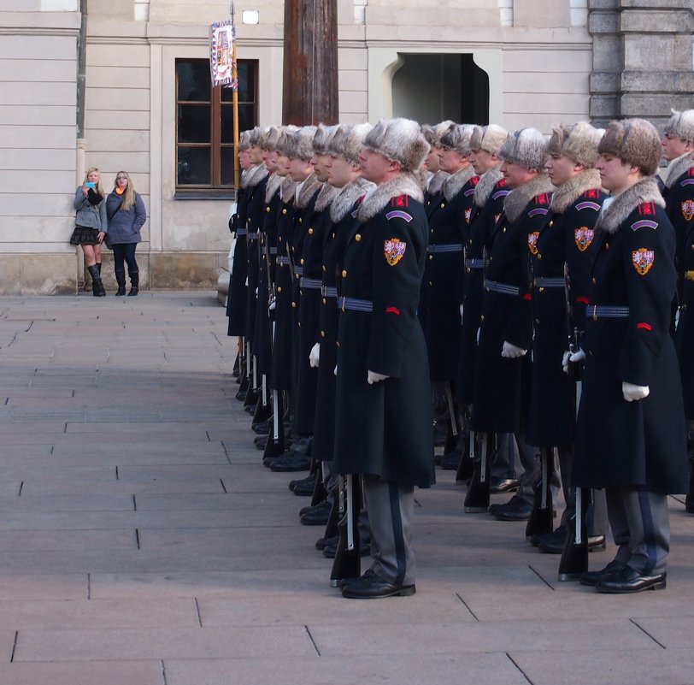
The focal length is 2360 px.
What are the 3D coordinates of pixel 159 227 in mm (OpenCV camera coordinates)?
(-2643, -1626, 33226)

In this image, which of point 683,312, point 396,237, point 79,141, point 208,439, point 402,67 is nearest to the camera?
point 396,237

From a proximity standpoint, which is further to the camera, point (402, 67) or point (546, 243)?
point (402, 67)

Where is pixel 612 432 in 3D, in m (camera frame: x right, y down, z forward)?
(1.01, 0.34, 8.99)

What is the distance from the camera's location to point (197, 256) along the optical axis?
109 feet

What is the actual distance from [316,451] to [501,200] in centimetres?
249

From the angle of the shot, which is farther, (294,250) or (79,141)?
(79,141)

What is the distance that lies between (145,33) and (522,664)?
2599 cm

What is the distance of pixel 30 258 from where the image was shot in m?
32.0

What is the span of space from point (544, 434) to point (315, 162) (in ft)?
5.68

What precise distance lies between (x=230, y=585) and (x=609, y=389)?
5.49 ft

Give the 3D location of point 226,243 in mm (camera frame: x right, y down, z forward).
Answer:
(-1702, -1405, 33426)

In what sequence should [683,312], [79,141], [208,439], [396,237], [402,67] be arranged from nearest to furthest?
[396,237]
[683,312]
[208,439]
[79,141]
[402,67]

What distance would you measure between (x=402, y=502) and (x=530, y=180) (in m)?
2.37

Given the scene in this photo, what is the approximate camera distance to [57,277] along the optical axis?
3205cm

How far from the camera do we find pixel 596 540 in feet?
33.4

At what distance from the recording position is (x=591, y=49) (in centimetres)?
3407

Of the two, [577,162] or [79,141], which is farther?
[79,141]

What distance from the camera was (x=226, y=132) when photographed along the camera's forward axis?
33924mm

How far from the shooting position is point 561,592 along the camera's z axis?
914cm

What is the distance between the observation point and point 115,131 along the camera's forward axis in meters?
33.1

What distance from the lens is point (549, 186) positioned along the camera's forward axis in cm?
1082

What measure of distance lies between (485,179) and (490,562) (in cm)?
287
